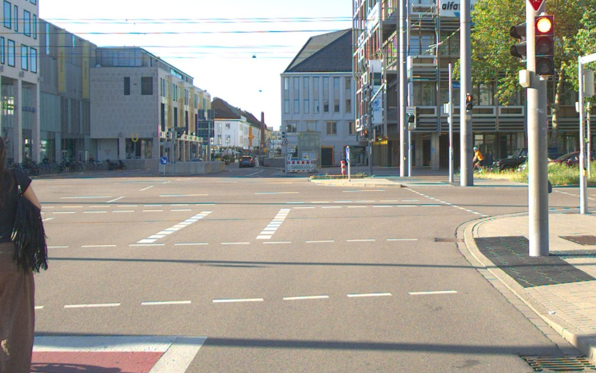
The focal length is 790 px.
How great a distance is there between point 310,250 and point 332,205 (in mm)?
9163

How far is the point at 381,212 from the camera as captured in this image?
62.1ft

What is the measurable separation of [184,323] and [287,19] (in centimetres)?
2791

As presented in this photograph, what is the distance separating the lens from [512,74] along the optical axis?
66073 millimetres

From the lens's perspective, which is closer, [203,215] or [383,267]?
[383,267]

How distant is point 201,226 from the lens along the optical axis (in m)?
15.9

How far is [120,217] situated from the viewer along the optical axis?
18243mm

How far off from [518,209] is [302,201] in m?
6.31

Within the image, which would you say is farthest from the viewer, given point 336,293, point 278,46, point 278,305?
point 278,46

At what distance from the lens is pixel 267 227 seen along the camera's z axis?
50.6ft

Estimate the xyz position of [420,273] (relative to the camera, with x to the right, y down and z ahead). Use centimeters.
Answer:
(151, 103, 971)

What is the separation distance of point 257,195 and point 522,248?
14210 mm

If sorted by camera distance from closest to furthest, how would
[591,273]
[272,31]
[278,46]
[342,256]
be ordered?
[591,273]
[342,256]
[278,46]
[272,31]

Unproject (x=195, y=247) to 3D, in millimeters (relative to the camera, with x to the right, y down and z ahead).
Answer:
(-1575, 894, 12464)

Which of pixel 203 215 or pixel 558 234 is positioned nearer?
pixel 558 234

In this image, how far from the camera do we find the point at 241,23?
3408cm

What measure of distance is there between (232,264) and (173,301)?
256 cm

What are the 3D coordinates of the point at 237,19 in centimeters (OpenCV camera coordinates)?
(-258, -680, 3386)

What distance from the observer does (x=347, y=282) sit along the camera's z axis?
9177 mm

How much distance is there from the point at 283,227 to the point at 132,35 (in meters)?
23.8

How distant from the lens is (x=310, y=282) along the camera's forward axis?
9131 mm

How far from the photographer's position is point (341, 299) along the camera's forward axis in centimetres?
802
